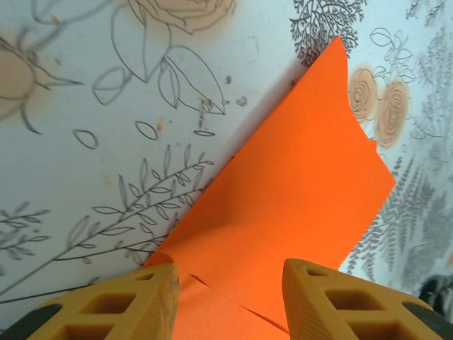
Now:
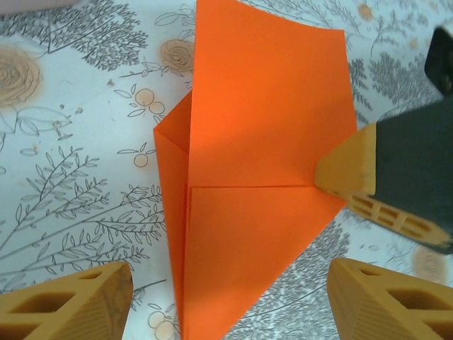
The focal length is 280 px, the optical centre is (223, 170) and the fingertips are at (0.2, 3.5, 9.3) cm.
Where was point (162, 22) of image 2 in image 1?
[376, 38]
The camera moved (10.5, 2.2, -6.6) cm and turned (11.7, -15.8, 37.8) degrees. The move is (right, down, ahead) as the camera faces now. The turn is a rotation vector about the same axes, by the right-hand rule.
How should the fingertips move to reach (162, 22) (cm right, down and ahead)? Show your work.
In image 1: (376, 38)
Lens distortion: small
Corrected for the turn = (376, 38) rotated by (-11.7, 15.8, -37.8) degrees = (355, -5)
Shift in x = 355 - 162 = 193 px
Pixels from centre = 355 - 223 = 132 px
Depth = (focal length * move right - pixels from centre * move ahead) / shift = (280 * 10.5 - 132 * (-6.6)) / 193 = (2940 - (-871.2)) / 193 = 3811.2 / 193 = 19.7 cm
Right of the camera = (x - centre x) * depth / focal length = (162 - 223) * 19.7 / 280 = -4.3 cm
Down from the camera = (y - centre y) * depth / focal length = (22 - 170) * 19.7 / 280 = -10.4 cm
Offset = (right, down, depth) - fingertips = (-4.3, -10.4, 19.7) - (0.2, 3.5, 9.3) = (-4.5, -13.9, 10.4) cm
Would the fingertips close on that exact spot? no
